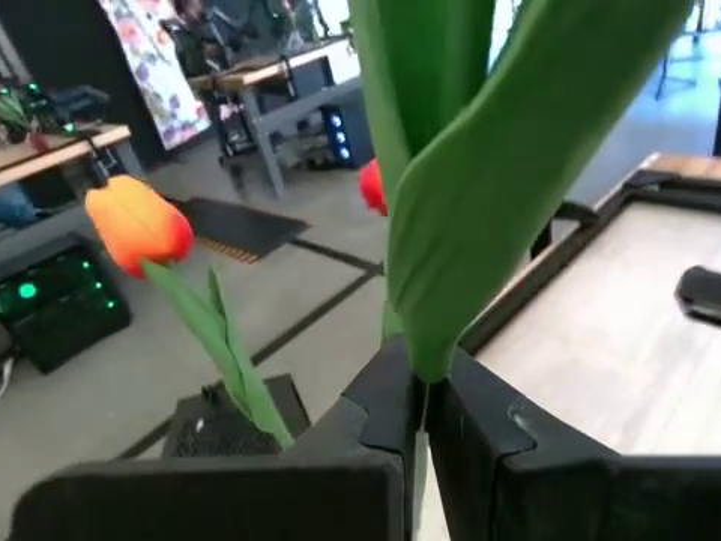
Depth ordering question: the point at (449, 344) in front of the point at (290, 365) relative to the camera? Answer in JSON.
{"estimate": true}

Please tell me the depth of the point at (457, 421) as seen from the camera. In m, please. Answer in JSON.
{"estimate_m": 0.07}

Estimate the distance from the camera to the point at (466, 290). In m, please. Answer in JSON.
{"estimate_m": 0.08}

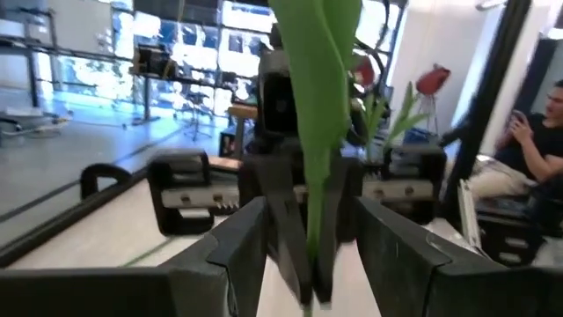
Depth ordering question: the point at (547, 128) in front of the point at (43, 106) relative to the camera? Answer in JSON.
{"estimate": true}

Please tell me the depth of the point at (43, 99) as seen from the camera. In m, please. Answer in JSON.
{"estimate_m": 3.80}

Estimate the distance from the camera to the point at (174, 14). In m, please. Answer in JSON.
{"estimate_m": 3.82}

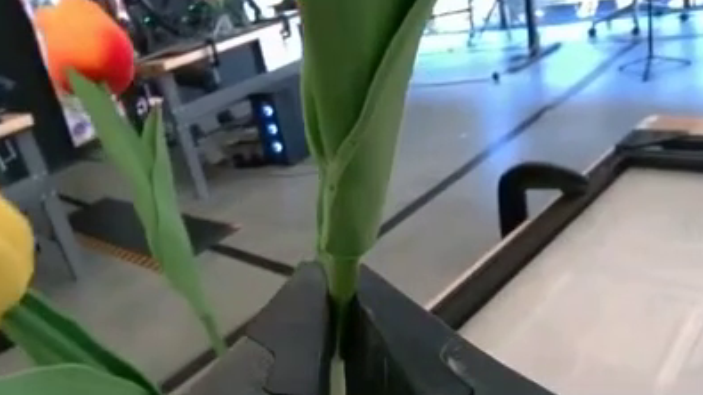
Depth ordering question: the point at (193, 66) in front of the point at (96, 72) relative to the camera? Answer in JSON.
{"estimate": false}

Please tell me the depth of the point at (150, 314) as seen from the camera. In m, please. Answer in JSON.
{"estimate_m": 2.41}

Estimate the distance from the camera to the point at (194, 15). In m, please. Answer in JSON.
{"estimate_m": 3.54}

